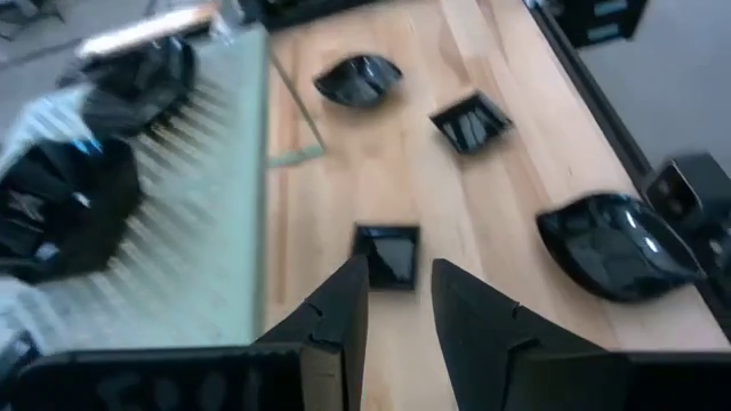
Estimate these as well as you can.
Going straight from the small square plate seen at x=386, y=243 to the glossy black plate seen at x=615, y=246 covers 7.0 inches.
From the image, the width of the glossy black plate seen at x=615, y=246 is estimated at 3.1 inches.
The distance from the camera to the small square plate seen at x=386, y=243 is 13.1 inches.
